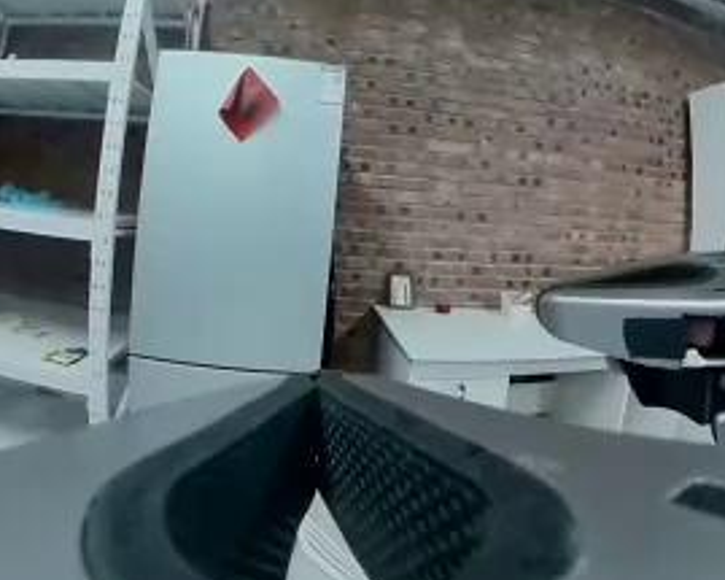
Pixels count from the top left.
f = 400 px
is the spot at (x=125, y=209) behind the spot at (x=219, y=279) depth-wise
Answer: yes
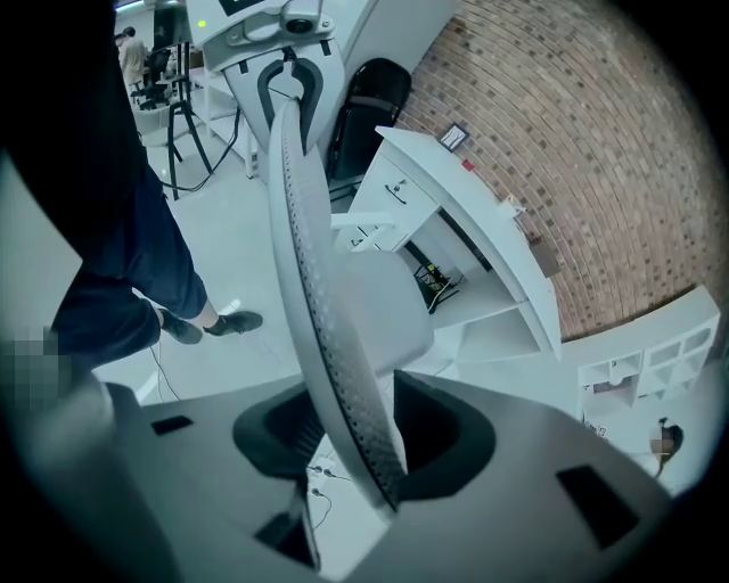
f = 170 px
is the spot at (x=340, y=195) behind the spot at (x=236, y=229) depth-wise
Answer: yes
